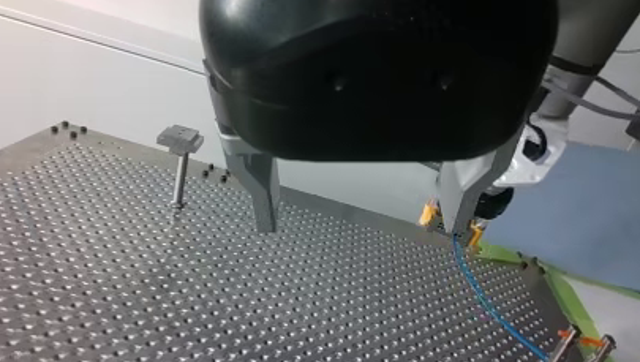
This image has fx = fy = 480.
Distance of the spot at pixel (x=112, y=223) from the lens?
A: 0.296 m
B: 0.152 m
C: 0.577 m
C

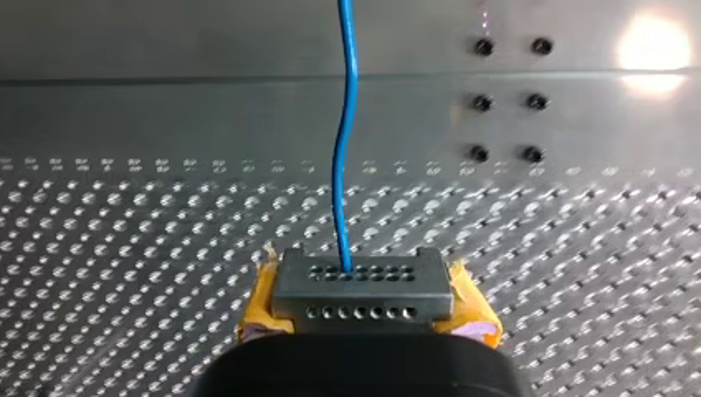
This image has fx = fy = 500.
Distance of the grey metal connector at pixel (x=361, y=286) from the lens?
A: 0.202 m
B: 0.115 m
B

